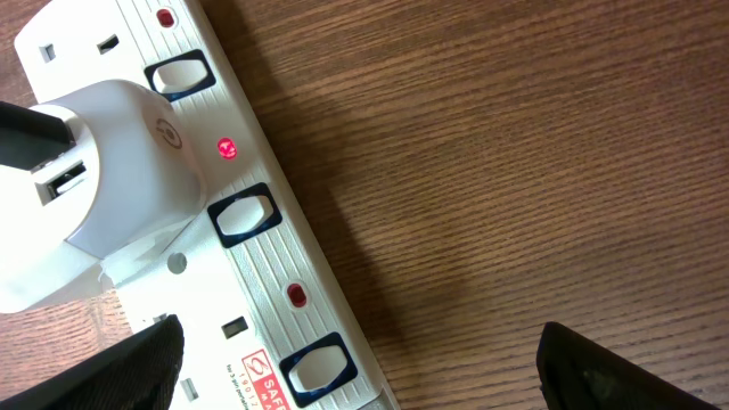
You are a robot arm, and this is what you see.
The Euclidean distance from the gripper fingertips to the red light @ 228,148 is 7.4 cm.
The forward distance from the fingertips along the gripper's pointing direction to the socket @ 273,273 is 2.5 cm.
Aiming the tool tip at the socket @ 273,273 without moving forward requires 2.8 cm to the left and 0.2 cm up.
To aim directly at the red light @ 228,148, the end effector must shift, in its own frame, up.
